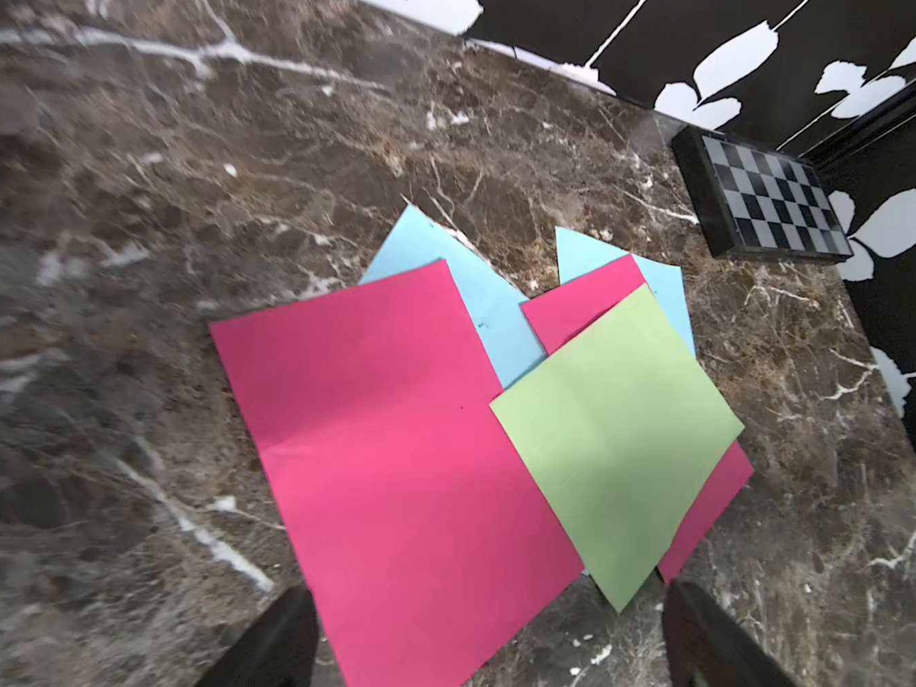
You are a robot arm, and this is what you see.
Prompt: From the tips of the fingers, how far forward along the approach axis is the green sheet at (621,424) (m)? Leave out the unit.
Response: 0.219

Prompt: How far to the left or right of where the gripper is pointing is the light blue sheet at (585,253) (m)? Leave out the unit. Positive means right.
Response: 0.086

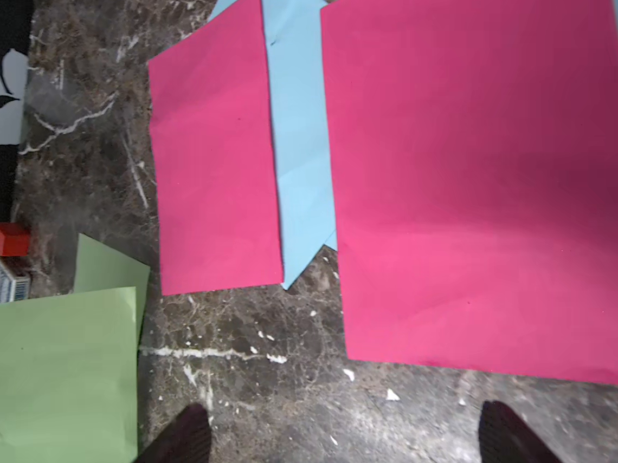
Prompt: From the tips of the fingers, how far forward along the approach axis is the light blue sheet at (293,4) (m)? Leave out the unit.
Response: 0.228

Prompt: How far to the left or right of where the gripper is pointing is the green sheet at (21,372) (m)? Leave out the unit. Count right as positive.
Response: -0.230

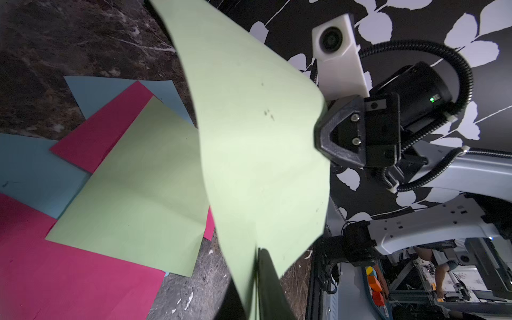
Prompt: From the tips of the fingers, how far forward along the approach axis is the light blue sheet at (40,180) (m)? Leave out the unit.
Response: 0.074

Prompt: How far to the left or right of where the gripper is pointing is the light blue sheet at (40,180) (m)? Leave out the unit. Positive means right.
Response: -0.193

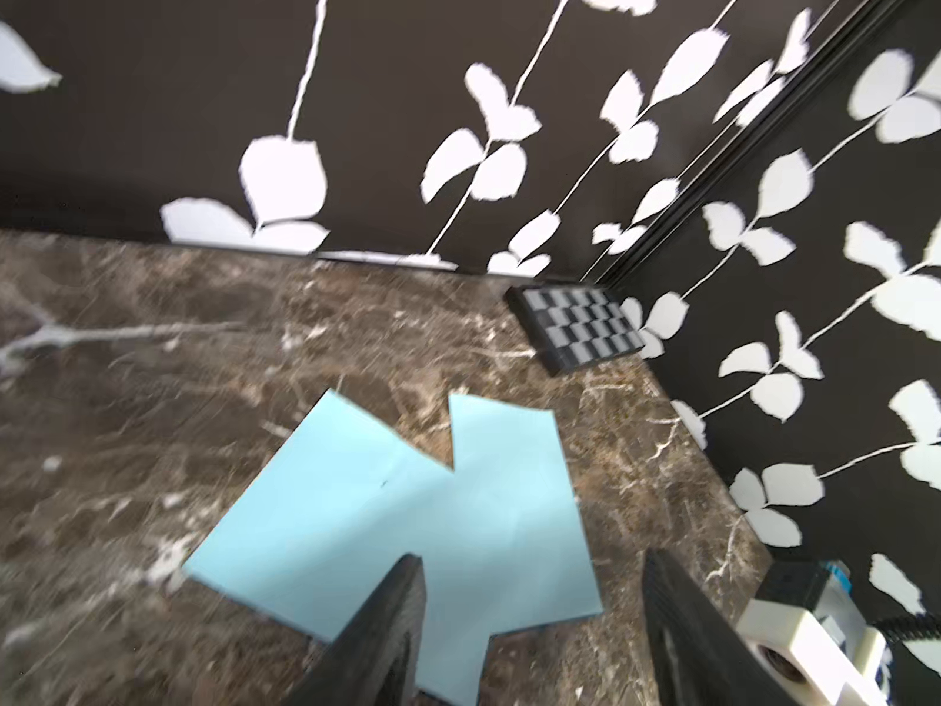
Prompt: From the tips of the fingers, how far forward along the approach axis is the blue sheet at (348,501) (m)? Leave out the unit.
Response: 0.162

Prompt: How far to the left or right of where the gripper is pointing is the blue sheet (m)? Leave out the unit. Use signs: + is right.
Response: -0.141

